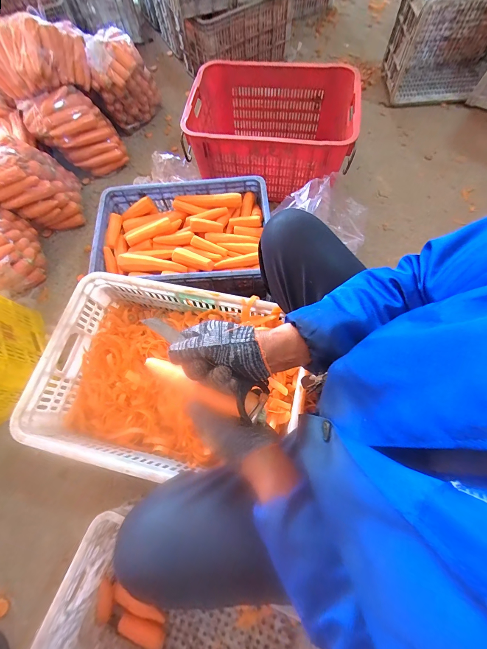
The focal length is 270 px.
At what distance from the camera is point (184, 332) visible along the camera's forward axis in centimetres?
38.0

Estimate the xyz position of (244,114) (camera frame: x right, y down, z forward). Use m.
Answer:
(0.003, -0.991, 1.279)

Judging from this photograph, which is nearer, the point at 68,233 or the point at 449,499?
the point at 449,499

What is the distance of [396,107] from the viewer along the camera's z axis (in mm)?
1473

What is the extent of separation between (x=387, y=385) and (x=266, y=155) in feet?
3.281

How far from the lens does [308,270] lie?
49.4cm

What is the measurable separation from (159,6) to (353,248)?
2.077 metres

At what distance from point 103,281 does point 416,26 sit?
1.995m

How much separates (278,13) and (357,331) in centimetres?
226.1

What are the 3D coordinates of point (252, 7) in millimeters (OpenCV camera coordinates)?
(48, -1681, 1436)

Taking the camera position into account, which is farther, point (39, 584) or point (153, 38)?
point (153, 38)

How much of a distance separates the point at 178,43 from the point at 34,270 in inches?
64.84

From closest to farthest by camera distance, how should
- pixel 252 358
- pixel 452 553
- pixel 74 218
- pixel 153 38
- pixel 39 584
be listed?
1. pixel 452 553
2. pixel 252 358
3. pixel 39 584
4. pixel 74 218
5. pixel 153 38

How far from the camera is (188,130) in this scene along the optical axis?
95.0 centimetres

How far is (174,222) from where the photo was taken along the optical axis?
0.889 m

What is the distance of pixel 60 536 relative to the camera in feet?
2.546

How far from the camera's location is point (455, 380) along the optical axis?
0.606ft

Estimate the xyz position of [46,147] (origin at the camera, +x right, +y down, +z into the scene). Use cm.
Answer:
(-85.9, -76.9, 117.8)

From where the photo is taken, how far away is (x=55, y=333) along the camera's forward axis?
65.0cm

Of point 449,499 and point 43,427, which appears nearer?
point 449,499

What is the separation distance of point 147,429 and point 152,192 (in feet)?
2.441

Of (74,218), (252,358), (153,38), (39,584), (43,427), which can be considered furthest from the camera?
(153,38)

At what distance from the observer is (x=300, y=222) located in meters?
0.506
